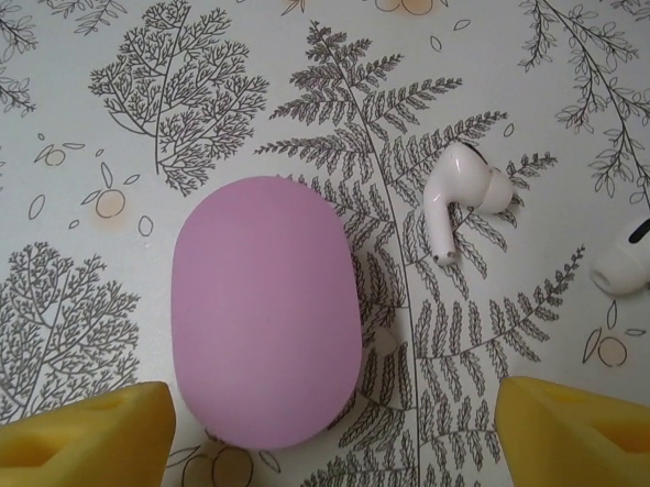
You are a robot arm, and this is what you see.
Question: What's the depth of the charging case at (266, 308) in this frame?
Answer: about 9.2 centimetres

Question: Depth reading at the flowered tablecloth at (74, 248)?
Answer: about 12.4 centimetres

Question: Estimate how far the flowered tablecloth at (74, 248) lies from the white earbuds at (459, 194) in the physical scene.
Answer: about 11.0 centimetres

Question: Check if the spot at (88, 428) is closer to camera than the white earbuds at (459, 194).
Answer: yes

Question: From the camera, how far is the spot at (422, 173)?
Answer: about 12.6 centimetres

Question: What's the range from the camera to the spot at (332, 480)?
Answer: about 10.3 centimetres

Question: Estimate the extra distance from the camera to the spot at (481, 261) compared with the spot at (317, 305).
Answer: about 2.5 centimetres

Question: What's the distance to the spot at (262, 272) from the camera position?
Answer: about 9.5 centimetres

